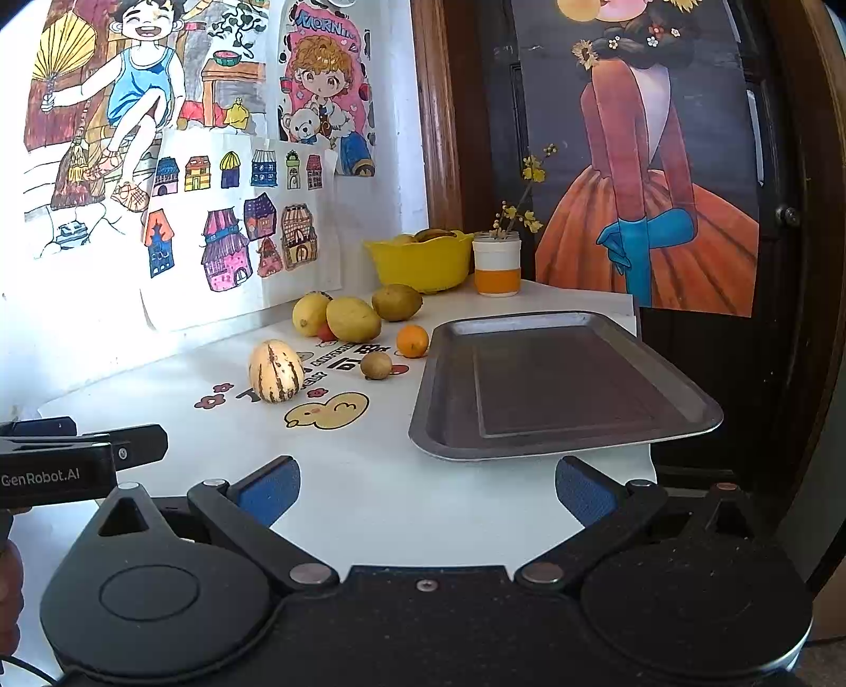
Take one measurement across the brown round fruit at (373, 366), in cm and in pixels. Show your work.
Physical span ≈ 3.0 cm
Edges: (359, 366), (393, 366)
Span in pixels = 393 - 359 = 34 px
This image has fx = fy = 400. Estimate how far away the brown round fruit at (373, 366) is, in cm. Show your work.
Depth = focal length × physical span / span in pixels = 400 × 3.0 / 34 = 35.3 cm
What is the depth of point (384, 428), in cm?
27.5
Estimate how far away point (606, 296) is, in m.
0.626
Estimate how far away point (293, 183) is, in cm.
55.0
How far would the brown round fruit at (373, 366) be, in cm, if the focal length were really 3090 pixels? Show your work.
Depth = focal length × physical span / span in pixels = 3090 × 3.0 / 34 = 272.6 cm
